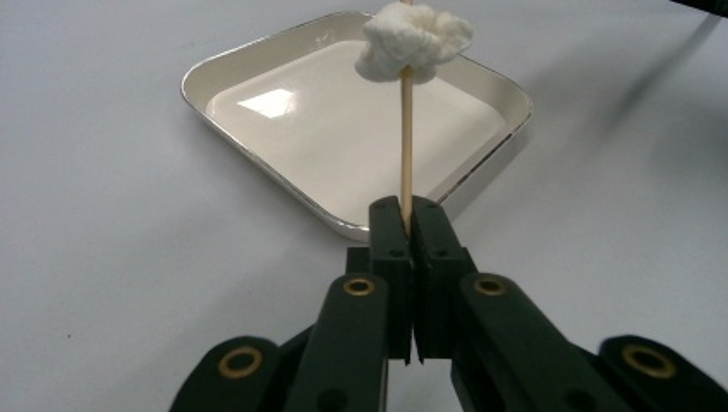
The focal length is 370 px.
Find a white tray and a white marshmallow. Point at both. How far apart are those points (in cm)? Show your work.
White tray: at (279, 91), depth ~ 21.9 cm
White marshmallow: at (418, 36), depth ~ 10.1 cm
Gap across the image ~ 6.8 cm
Depth gap = 21.9 - 10.1 = 11.8 cm
Distance = sqrt(gap across the image**2 + depth gap**2) = sqrt(6.8**2 + 11.8**2) = 13.6 cm
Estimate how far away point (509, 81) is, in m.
0.22
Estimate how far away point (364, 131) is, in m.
0.20
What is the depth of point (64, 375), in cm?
11.7
